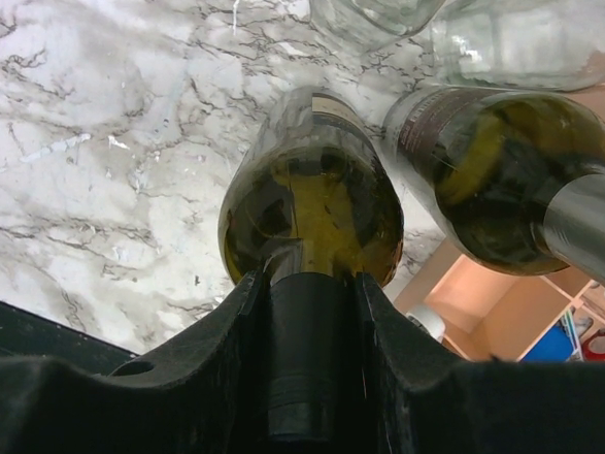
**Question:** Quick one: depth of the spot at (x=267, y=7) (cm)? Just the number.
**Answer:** 32.3

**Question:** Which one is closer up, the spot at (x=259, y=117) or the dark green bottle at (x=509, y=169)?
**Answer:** dark green bottle at (x=509, y=169)

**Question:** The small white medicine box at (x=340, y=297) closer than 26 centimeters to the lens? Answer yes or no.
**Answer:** not found

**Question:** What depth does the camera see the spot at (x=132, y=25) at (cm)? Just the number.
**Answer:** 33.0

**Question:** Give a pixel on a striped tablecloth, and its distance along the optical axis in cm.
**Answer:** no striped tablecloth in this image

